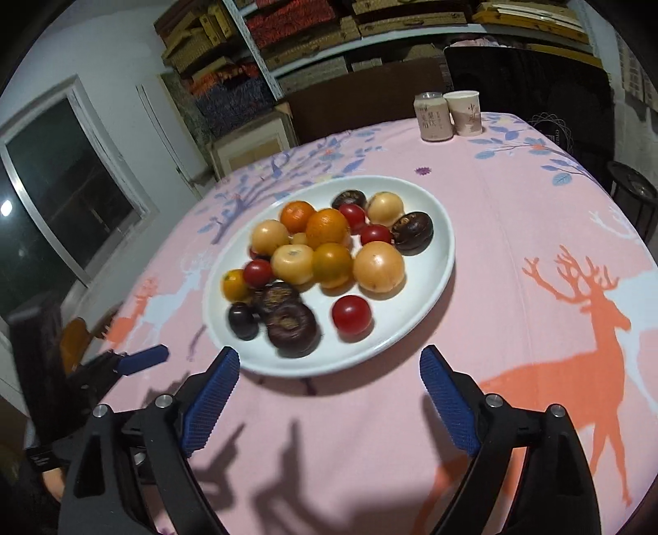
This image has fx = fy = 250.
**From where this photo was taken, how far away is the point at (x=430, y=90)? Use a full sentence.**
The z-distance from the camera to the point at (x=430, y=90) is 89.9 cm.

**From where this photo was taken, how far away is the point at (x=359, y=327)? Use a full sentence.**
The z-distance from the camera to the point at (x=359, y=327) is 17.7 cm.

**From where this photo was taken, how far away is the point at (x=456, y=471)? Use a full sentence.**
The z-distance from the camera to the point at (x=456, y=471) is 10.5 cm.

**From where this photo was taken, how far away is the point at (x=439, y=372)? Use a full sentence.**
The z-distance from the camera to the point at (x=439, y=372) is 9.4 cm.

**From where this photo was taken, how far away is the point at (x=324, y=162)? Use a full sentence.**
The z-distance from the camera to the point at (x=324, y=162) is 48.2 cm.

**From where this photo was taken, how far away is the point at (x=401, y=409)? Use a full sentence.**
The z-distance from the camera to the point at (x=401, y=409) is 14.8 cm.

